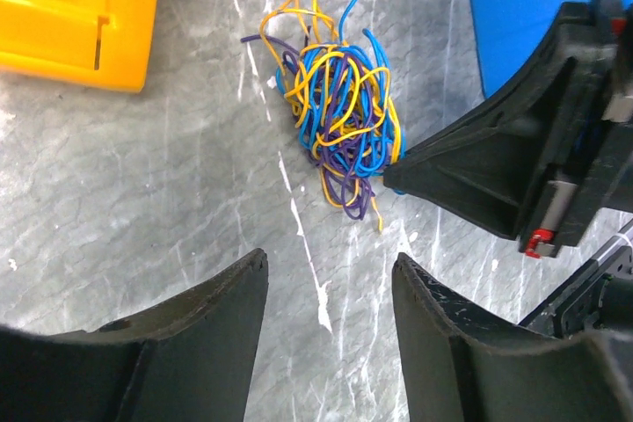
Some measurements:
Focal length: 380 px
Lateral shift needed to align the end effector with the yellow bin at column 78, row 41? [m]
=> 0.083 meters left.
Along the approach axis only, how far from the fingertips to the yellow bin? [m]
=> 0.041 meters.
